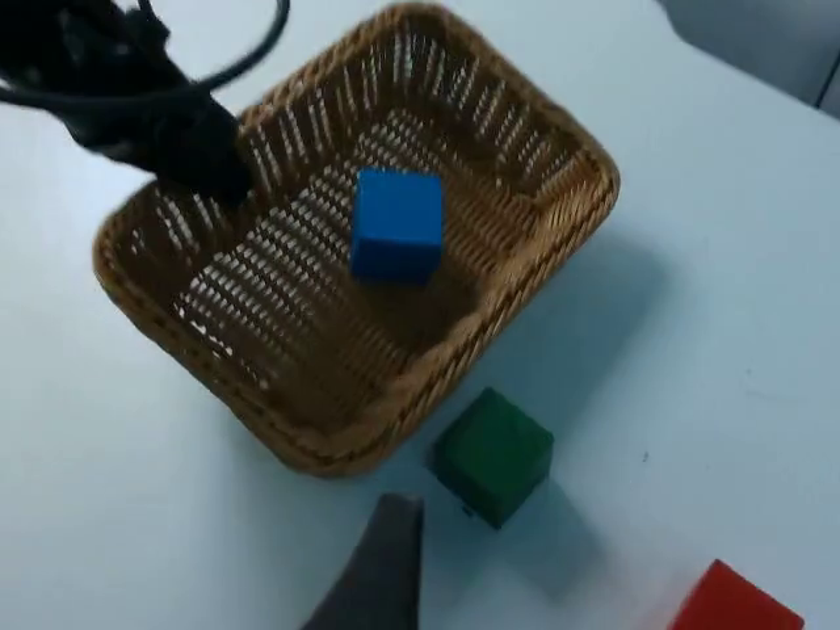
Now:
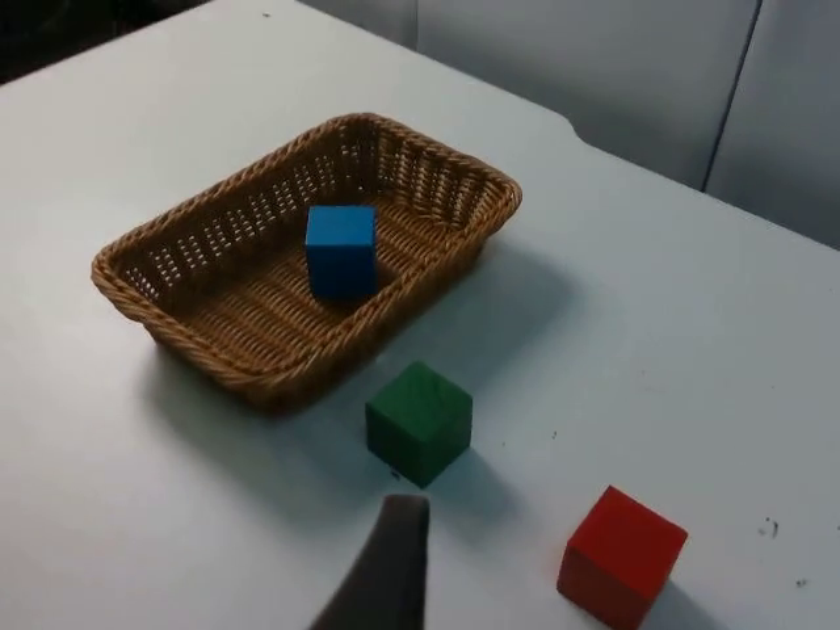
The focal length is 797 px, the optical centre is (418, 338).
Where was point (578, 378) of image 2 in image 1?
[673, 382]
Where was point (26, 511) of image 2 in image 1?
[74, 556]
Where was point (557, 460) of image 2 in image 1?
[649, 491]
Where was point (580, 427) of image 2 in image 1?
[676, 448]
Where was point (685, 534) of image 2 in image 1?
[802, 621]
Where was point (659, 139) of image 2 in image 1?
[774, 37]
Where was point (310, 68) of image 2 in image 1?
out of view
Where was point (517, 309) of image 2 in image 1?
[602, 288]
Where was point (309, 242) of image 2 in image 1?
[364, 233]
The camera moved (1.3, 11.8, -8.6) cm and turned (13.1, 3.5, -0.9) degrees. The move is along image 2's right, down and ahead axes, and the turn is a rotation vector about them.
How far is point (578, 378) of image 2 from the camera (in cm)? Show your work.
In image 1: (673, 382)
Lens distortion: small
Corrected for the turn = (673, 382) rotated by (-13.1, -3.5, 0.9) degrees = (627, 572)
Disparity in y = 572 - 378 = 194 px
Pixels from centre = 572 - 338 = 234 px
Depth = (focal length * move down - pixels from centre * move ahead) / disparity = (797 * 11.8 - 234 * (-8.6)) / 194 = (9404.6 - (-2012.4)) / 194 = 11417 / 194 = 58.9 cm
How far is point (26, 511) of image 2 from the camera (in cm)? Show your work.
In image 1: (74, 556)
Lens distortion: small
Corrected for the turn = (74, 556) rotated by (-13.1, -3.5, 0.9) degrees = (-28, 773)
Disparity in y = 773 - 511 = 262 px
Pixels from centre = 773 - 338 = 435 px
Depth = (focal length * move down - pixels from centre * move ahead) / disparity = (797 * 11.8 - 435 * (-8.6)) / 262 = (9404.6 - (-3741)) / 262 = 13145.6 / 262 = 50.2 cm
